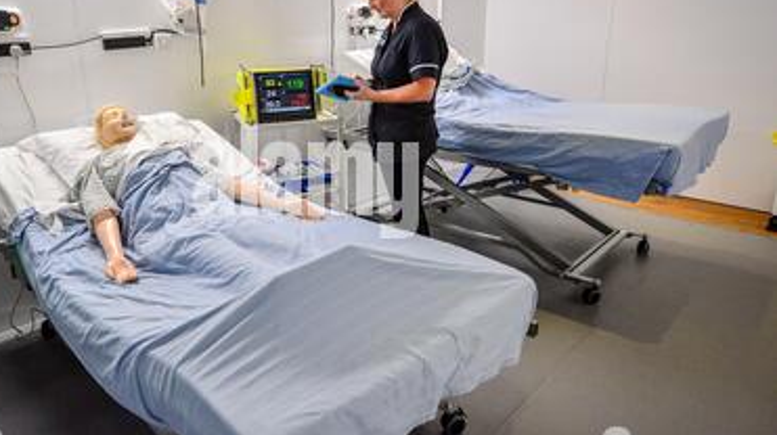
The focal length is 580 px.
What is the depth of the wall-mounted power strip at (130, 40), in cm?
264.5
